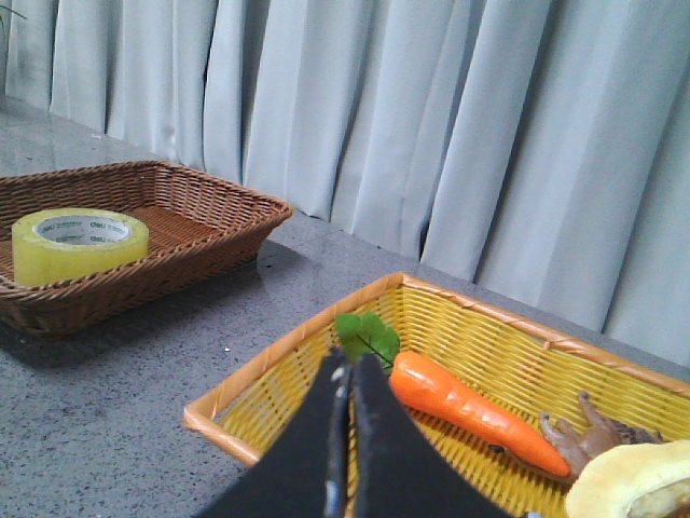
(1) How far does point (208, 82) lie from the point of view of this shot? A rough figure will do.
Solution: ~852 millimetres
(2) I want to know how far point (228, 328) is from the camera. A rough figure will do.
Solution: ~489 millimetres
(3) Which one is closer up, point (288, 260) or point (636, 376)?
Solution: point (636, 376)
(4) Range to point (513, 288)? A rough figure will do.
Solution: ~682 millimetres
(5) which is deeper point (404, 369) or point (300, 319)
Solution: point (300, 319)
